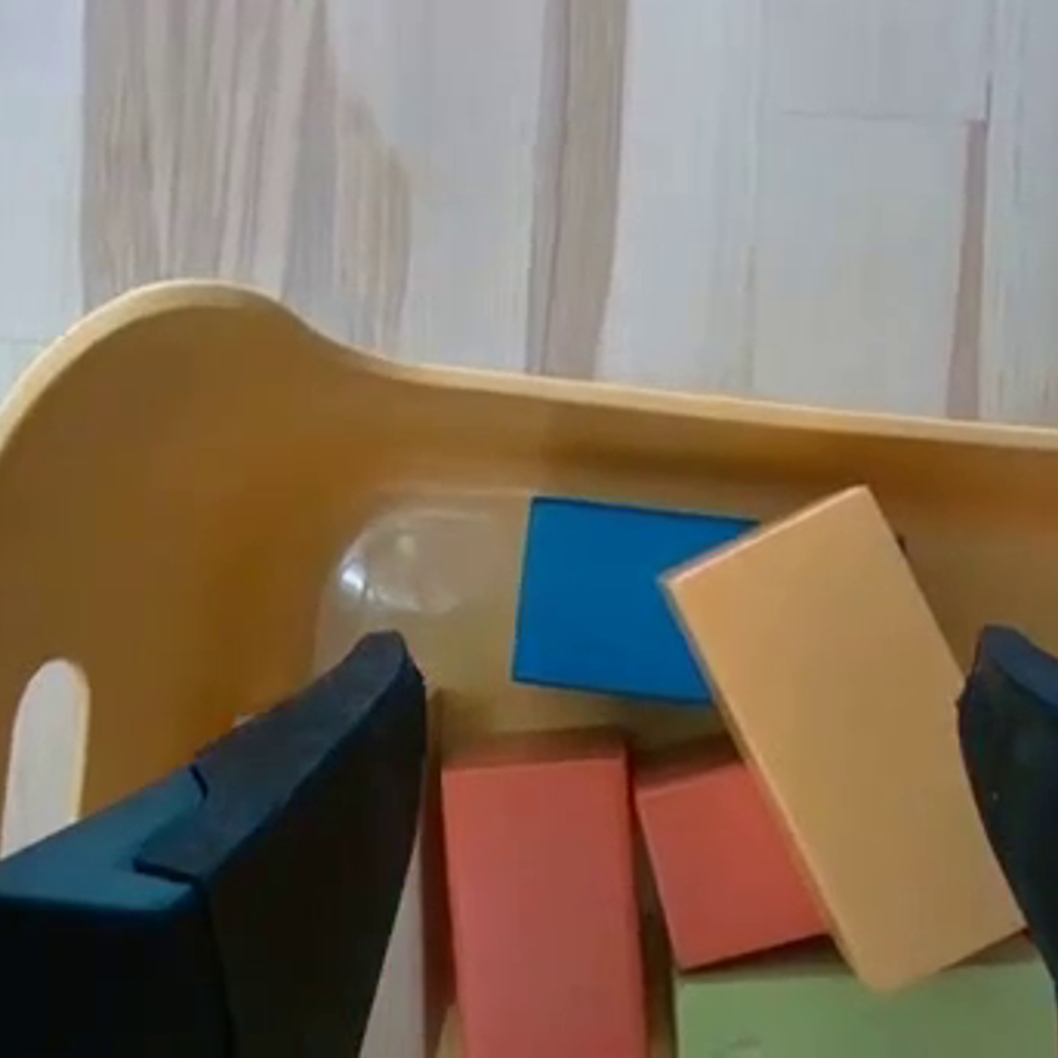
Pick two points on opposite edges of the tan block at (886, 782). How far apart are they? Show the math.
Actual span ≈ 6.6 cm
Endpoints: (763, 532), (971, 955)
Apparent span = sqrt((971 - 763)^2 + (955 - 532)^2) = 471 px
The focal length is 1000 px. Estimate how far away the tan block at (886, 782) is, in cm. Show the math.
Depth = focal length * actual span / apparent span = 1000 * 6.6 / 471 = 14.0 cm
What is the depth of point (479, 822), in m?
0.165
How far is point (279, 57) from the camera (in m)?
0.196
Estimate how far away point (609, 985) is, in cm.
16.5
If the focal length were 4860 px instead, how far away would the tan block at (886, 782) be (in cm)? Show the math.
Depth = focal length * actual span / apparent span = 4860 * 6.6 / 471 = 68.1 cm
